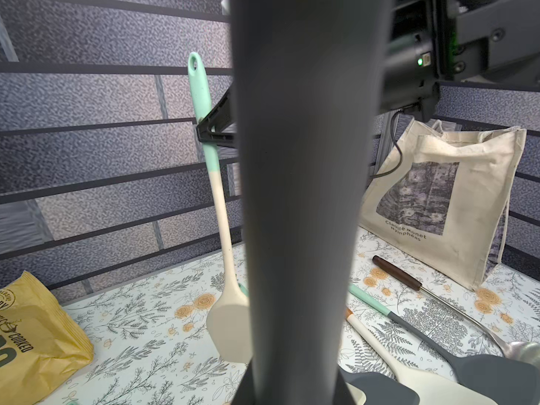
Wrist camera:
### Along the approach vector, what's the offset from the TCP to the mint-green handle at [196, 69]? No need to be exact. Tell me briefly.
Roughly 191 millimetres.

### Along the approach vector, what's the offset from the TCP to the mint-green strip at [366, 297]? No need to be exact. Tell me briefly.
Roughly 315 millimetres.

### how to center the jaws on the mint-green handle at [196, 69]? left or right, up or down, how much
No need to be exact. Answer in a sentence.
You'd go 81 millimetres to the left and 98 millimetres up.

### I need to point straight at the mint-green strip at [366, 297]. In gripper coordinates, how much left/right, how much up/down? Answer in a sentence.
The alignment correction needed for the mint-green strip at [366, 297] in gripper coordinates is 158 millimetres to the right and 273 millimetres down.

